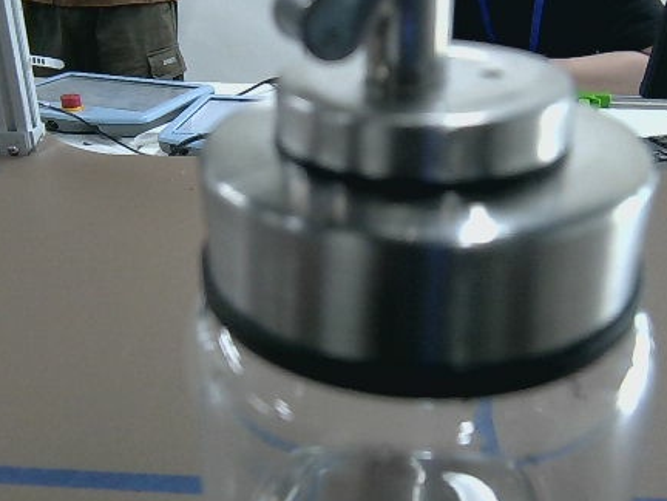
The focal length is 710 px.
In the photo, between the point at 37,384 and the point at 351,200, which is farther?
the point at 37,384

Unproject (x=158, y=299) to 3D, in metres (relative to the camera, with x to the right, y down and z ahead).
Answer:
(-0.107, 0.030, 0.436)

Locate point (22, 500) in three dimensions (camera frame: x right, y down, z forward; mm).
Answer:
(-128, 102, 294)

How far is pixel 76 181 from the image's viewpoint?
23.84 inches

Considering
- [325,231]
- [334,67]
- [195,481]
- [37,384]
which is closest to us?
[325,231]

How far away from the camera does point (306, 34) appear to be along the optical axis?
272 mm

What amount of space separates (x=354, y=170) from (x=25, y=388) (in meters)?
0.199

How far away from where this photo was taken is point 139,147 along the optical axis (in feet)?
3.141

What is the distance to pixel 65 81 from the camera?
1191 millimetres

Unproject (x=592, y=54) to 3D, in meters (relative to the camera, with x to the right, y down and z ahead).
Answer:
(0.468, -0.353, 1.286)

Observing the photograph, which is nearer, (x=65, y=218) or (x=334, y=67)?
(x=334, y=67)

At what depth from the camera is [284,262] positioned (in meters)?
0.289

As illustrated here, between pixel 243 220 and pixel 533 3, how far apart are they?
1146 millimetres

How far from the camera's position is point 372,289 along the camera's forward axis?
28.0cm

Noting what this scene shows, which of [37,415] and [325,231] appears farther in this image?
[37,415]

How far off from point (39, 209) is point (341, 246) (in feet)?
1.183

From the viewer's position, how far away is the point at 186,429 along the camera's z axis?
33.3 centimetres

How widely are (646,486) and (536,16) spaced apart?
114.2 cm

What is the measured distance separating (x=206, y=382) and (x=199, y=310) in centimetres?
9.0

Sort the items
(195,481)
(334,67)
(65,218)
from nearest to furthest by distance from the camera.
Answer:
1. (195,481)
2. (334,67)
3. (65,218)

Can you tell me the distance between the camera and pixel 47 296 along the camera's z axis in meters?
0.438

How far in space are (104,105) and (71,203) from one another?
0.543 m

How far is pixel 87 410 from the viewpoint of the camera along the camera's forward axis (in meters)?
0.345
